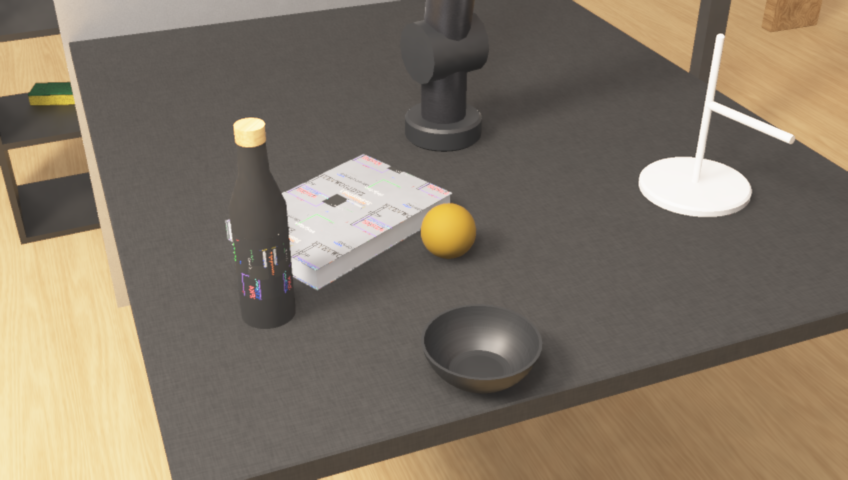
The distance from the camera to the ball at 448,231 is 112.6 cm.
The distance from the camera to the surface at 392,154 comes out to 139.9 cm.
The distance between the lens and the book at 353,217 is 119.5 cm.
The actual distance between the surface at 392,154 and the surface at 331,123 is close to 14.1 cm.
